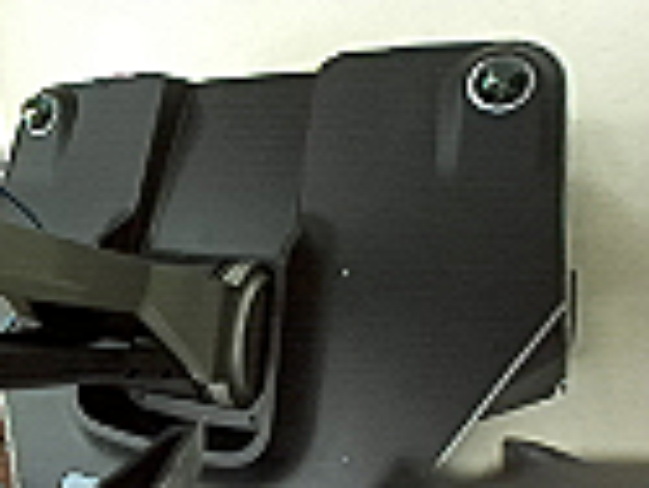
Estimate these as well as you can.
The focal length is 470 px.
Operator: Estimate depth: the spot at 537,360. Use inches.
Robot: 15.6 inches
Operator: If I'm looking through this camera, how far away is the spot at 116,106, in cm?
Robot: 55.2 centimetres
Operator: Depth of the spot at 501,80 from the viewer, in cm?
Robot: 44.1 centimetres
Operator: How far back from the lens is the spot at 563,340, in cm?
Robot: 39.3 centimetres
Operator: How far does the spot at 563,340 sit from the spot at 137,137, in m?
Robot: 0.474 metres
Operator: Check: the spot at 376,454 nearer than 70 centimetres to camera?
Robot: Yes
